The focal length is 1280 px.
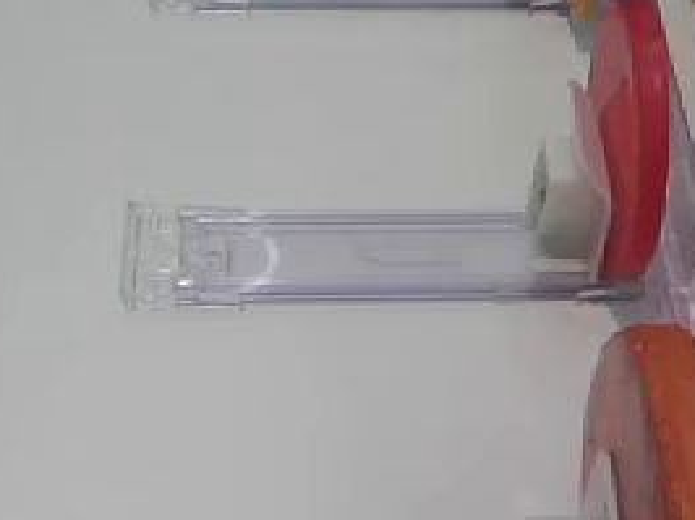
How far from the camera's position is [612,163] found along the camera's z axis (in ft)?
1.136

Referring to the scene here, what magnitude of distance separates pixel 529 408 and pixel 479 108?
0.118m

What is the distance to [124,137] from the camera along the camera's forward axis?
420mm

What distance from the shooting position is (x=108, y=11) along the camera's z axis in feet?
1.498

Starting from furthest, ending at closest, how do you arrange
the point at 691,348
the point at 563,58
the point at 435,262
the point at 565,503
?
the point at 563,58
the point at 435,262
the point at 565,503
the point at 691,348

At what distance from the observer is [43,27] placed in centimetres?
45.3

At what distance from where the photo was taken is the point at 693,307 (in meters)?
0.360

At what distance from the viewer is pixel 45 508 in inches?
13.34

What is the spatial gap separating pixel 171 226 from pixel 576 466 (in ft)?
0.474

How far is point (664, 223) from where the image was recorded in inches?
14.71

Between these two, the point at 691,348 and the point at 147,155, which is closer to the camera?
the point at 691,348

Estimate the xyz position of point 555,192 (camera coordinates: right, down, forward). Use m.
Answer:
(0.057, -0.019, 0.348)

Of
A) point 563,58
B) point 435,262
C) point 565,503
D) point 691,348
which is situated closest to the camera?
point 691,348

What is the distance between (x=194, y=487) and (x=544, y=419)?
0.317ft

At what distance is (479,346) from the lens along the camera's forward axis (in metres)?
0.364

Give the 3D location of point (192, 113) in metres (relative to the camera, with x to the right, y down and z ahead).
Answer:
(-0.050, -0.047, 0.426)

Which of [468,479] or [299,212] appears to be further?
[299,212]

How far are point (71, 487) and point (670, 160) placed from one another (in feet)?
0.598

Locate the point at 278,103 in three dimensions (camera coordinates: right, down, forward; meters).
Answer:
(-0.023, -0.051, 0.428)

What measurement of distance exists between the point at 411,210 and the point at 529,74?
7.2 cm

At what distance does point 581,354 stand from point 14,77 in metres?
0.211

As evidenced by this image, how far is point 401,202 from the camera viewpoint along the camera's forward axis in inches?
15.76

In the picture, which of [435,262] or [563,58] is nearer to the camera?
[435,262]
